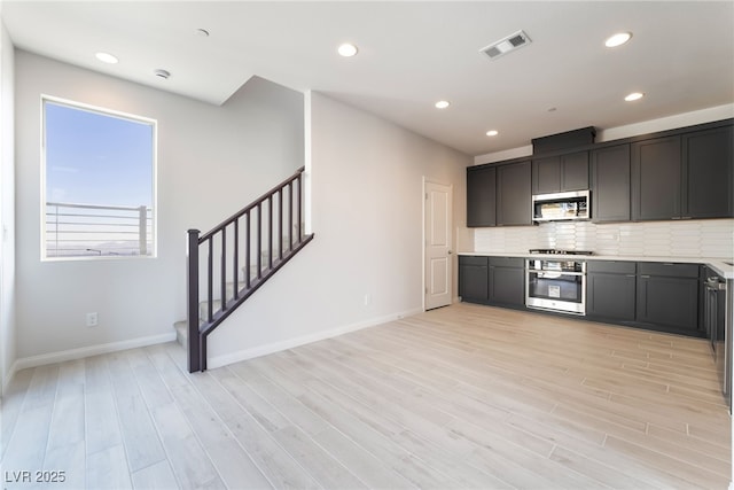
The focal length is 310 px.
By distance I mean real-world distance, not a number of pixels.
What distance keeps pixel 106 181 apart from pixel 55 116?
67 centimetres

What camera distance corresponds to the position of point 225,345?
283 centimetres

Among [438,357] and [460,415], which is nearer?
[460,415]

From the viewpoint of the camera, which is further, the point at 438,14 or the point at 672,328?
the point at 672,328

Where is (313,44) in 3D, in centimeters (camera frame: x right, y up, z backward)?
(-45, 168, -260)

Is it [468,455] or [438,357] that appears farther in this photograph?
[438,357]

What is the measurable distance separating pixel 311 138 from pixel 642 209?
4366mm

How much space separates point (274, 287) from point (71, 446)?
1.76 meters

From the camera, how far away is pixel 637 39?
2494mm

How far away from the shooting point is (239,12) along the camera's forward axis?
221 cm

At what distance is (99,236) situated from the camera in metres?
3.19

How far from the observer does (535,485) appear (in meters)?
1.39

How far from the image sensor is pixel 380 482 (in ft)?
4.68

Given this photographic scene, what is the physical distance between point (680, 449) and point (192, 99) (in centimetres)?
505

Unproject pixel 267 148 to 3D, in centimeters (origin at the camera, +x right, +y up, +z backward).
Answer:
(-136, 132, -427)

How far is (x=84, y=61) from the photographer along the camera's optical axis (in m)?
2.85

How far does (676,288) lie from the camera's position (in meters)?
3.65

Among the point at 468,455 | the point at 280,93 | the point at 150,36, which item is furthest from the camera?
the point at 280,93

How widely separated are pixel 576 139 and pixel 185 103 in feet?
17.4

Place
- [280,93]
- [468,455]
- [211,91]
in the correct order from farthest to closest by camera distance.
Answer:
[280,93] → [211,91] → [468,455]

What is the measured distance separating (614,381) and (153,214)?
15.2ft

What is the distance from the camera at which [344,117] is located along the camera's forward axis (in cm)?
380

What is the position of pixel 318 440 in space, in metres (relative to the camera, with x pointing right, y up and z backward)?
(-0.27, -1.09, -1.74)
